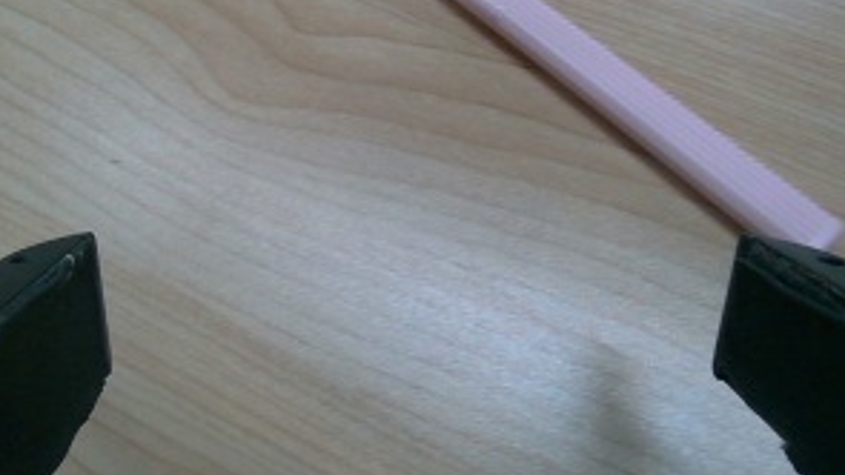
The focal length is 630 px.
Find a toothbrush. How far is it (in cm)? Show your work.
Position in the image: (577, 58)
Edge pixels: (547, 74), (582, 28)
Size in the image = √((582 - 547)² + (74 - 28)²) = 58 px
Real size ≈ 1.3 cm
Distance = focal length · real size / size in the image = 630 · 1.3 / 58 = 14.1 cm
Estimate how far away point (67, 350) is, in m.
0.075
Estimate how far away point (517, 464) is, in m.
0.116
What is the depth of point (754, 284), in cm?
7.8
